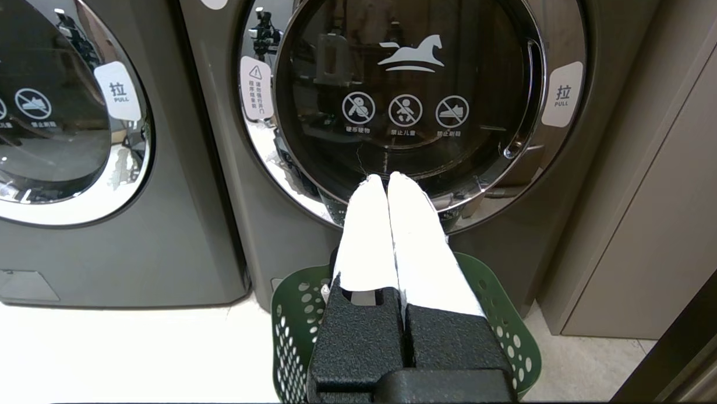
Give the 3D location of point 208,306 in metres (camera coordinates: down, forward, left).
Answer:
(0.268, 0.964, 0.385)

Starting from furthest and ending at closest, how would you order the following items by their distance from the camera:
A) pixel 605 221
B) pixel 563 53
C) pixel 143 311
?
pixel 143 311
pixel 605 221
pixel 563 53

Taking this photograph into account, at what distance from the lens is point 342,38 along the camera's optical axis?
537mm

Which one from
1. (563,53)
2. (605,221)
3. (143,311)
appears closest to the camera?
(563,53)

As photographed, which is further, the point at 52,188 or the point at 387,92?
the point at 52,188

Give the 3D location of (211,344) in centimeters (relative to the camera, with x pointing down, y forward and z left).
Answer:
(33.2, 88.1, 34.6)

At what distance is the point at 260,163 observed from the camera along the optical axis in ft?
2.174

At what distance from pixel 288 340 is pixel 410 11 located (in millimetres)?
552

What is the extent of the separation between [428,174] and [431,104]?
0.126 metres

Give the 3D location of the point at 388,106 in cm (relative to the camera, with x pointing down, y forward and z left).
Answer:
(-14.9, 59.2, -4.6)

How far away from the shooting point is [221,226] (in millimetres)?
820

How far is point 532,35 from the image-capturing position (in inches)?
20.70

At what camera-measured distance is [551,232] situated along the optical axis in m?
0.735

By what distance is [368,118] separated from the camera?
604mm

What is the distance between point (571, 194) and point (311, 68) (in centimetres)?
50.7

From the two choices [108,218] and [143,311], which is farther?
[143,311]

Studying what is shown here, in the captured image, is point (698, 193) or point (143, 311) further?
point (143, 311)

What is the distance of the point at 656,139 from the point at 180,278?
0.971m

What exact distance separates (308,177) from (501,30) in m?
0.371

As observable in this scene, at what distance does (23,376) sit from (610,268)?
1266mm

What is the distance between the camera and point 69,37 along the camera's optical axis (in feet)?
1.861

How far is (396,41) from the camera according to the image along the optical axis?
1.766 feet

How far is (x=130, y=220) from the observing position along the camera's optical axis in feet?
2.535
